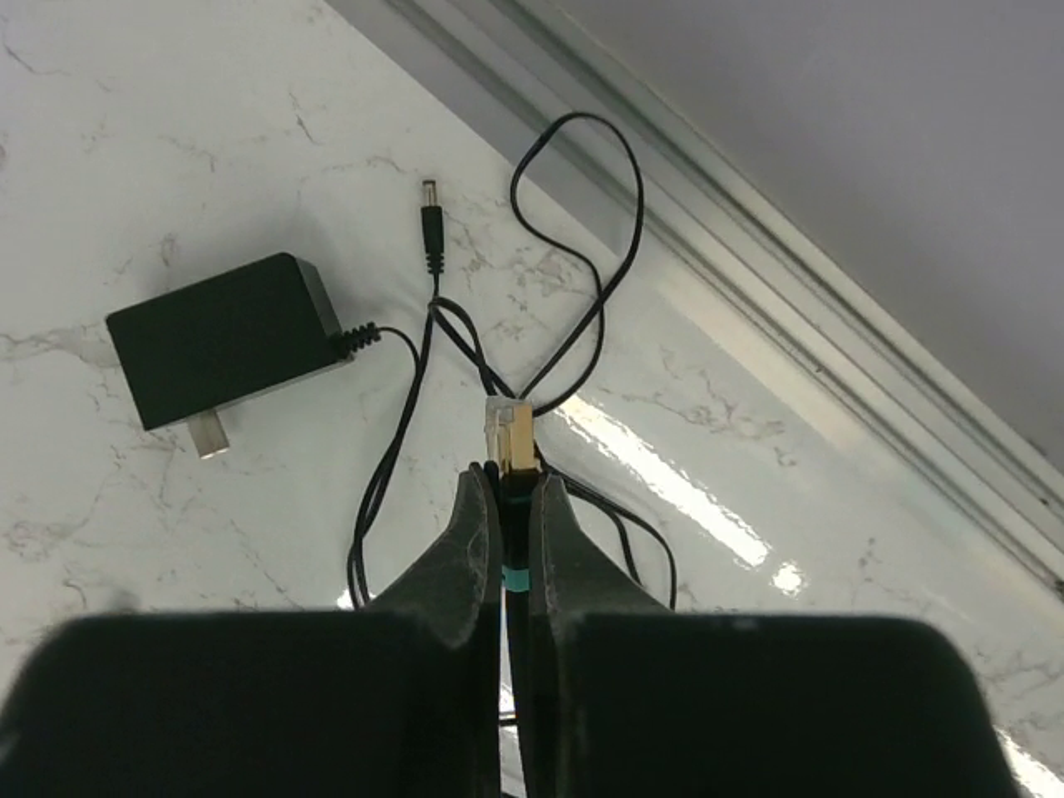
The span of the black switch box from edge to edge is 4 cm.
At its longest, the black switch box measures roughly 7 cm.
